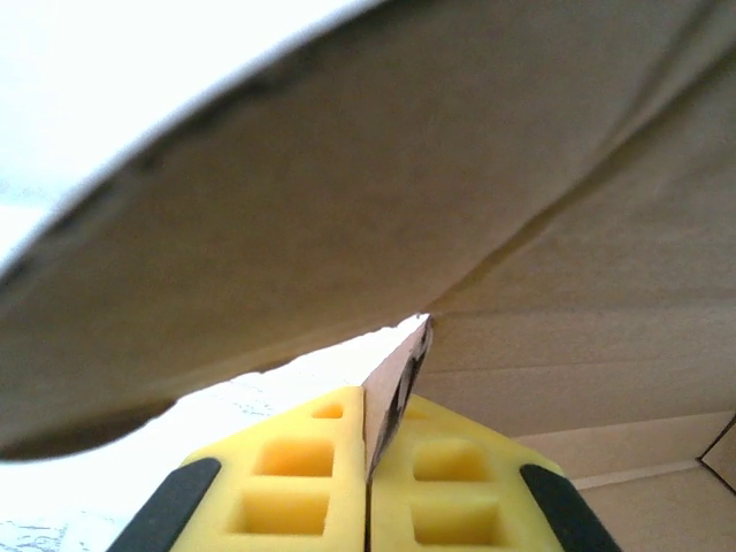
**Along the viewing direction, how far away is the spot at x=150, y=466? Answer in m. Answer in a sentence.**
Along the camera's viewing axis, the spot at x=150, y=466 is 0.233m out.

**What depth would a depth sensor at the camera report for the spot at x=315, y=418? Answer in m. Answer in a sentence.**
Relative to the camera, the spot at x=315, y=418 sits at a depth of 0.076m.

**From the camera's point of view, which is nearer: the spot at x=374, y=431 or the spot at x=115, y=81? Answer in a sentence.**
In the comparison between the spot at x=374, y=431 and the spot at x=115, y=81, the closer to the camera is the spot at x=374, y=431.

**Please report the distance between the lens and the spot at x=599, y=447. Answer in m. Answer in a sentence.**
The distance between the lens and the spot at x=599, y=447 is 0.223m.

**Answer this for the image: the spot at x=168, y=455 closer to the camera than the spot at x=268, y=395?**
Yes

**How far are the spot at x=315, y=418 and the spot at x=268, y=395 from each other? Answer in m. Answer in a sentence.**
The 3D distance between the spot at x=315, y=418 and the spot at x=268, y=395 comes to 0.227m.

**Straight-line distance, the spot at x=599, y=447 to the spot at x=115, y=81? Answer in m. Answer in a sentence.**
The 3D distance between the spot at x=599, y=447 and the spot at x=115, y=81 comes to 0.496m.

